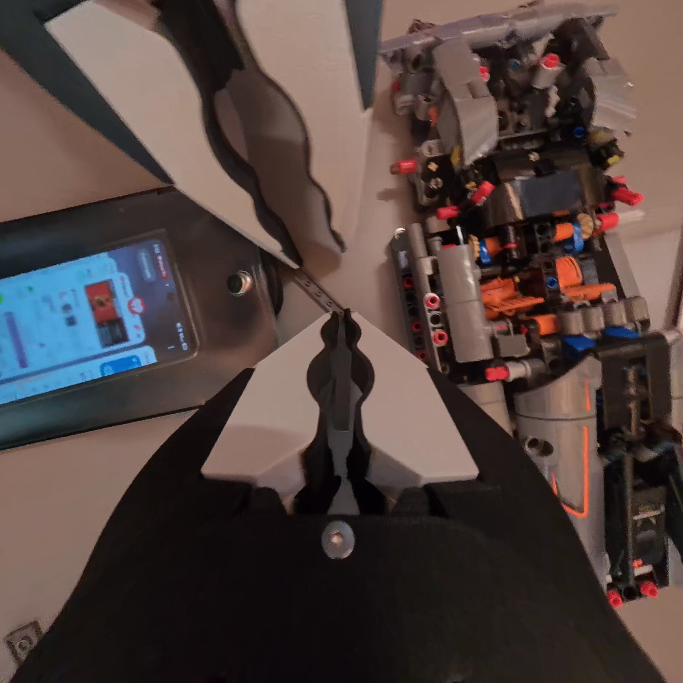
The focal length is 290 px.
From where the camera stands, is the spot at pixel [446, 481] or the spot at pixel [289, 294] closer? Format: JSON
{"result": "spot at pixel [446, 481]"}
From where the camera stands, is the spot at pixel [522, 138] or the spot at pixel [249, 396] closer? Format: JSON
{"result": "spot at pixel [249, 396]"}
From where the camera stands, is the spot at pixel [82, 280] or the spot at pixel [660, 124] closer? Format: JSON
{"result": "spot at pixel [82, 280]"}
